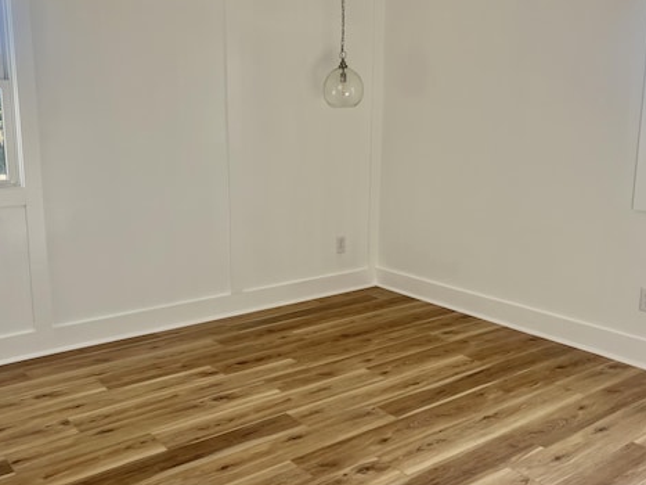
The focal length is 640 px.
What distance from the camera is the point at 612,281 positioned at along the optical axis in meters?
3.78

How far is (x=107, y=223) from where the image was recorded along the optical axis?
152 inches

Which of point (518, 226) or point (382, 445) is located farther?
point (518, 226)

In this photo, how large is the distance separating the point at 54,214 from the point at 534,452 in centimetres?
281

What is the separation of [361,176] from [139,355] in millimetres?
2239

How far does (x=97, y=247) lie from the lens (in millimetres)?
3861

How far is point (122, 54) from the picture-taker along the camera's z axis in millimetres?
3760

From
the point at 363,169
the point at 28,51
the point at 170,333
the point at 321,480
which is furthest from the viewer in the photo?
the point at 363,169

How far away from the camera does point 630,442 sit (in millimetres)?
2848

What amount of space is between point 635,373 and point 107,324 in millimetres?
3065

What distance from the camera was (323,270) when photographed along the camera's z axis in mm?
4973

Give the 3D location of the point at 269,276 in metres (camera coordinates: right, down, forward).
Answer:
(-0.39, 0.25, 4.66)

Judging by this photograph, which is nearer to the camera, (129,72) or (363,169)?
(129,72)

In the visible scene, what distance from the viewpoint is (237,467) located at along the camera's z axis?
259 cm

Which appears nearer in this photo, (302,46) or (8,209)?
(8,209)

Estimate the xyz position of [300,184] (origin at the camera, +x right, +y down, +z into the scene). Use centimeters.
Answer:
(-16, -42, 471)

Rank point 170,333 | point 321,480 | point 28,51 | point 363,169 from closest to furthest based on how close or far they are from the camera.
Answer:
point 321,480, point 28,51, point 170,333, point 363,169

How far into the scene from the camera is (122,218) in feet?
12.9

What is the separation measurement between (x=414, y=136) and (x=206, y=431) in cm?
282

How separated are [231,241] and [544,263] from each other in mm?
2049

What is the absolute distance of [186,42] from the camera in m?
3.99

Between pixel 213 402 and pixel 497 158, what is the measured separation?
7.96 ft

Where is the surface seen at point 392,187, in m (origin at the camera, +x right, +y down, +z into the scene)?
(0.54, -0.43, 5.07)
